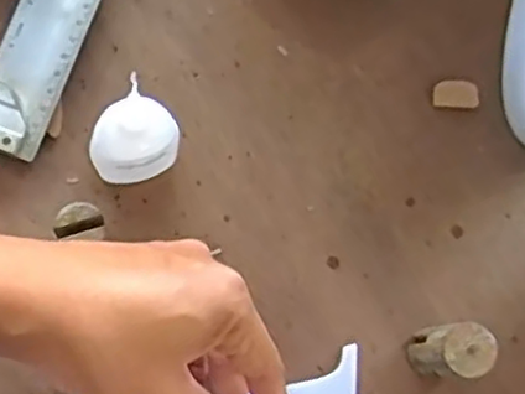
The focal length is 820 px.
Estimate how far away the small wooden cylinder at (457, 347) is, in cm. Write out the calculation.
Edges: (405, 351), (498, 351)
Actual span ≈ 4.5 cm
Span in the image = 498 − 405 = 93 px
Distance from the camera = focal length × actual span / span in the image = 820 × 4.5 / 93 = 39.7 cm
